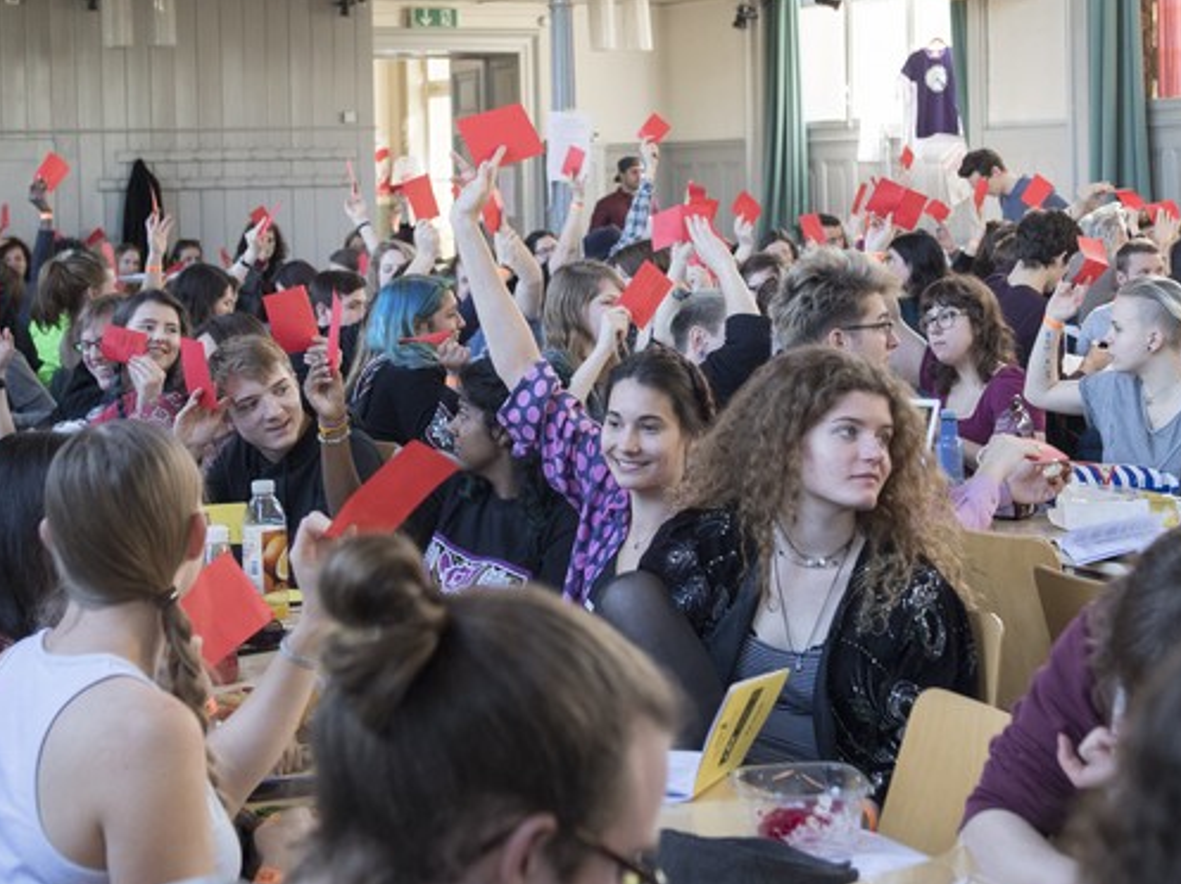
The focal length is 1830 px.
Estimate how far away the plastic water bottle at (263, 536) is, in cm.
396.4
